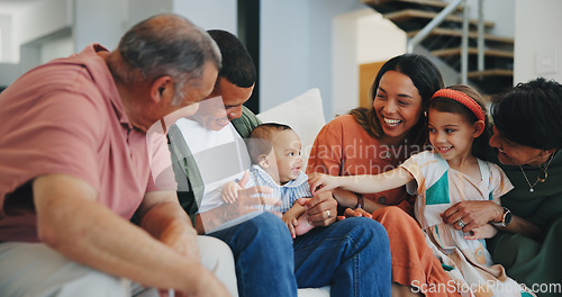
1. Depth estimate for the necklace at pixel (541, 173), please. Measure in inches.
87 in.
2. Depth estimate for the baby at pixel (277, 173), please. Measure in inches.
87 in.
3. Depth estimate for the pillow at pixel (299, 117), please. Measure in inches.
102 in.
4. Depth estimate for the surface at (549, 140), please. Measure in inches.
81 in.
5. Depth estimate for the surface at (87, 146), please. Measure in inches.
61 in.
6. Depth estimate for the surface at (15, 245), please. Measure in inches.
64 in.
